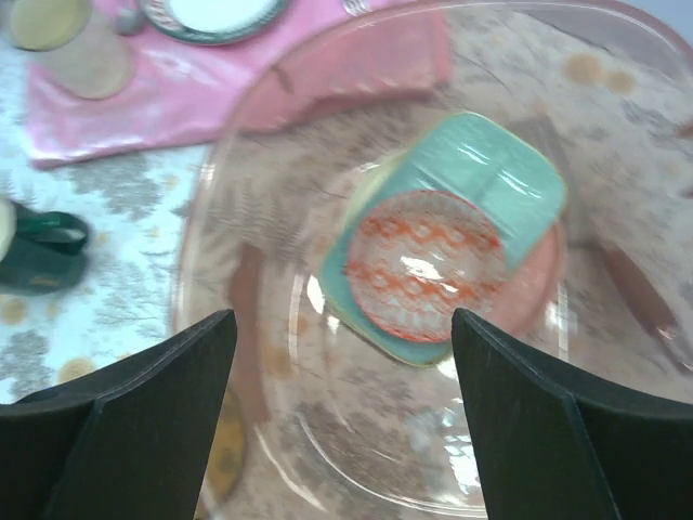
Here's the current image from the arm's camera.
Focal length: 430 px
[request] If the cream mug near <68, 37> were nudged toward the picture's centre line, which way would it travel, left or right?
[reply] right
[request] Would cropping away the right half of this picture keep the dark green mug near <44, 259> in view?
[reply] yes
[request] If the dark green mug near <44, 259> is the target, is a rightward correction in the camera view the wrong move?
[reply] yes
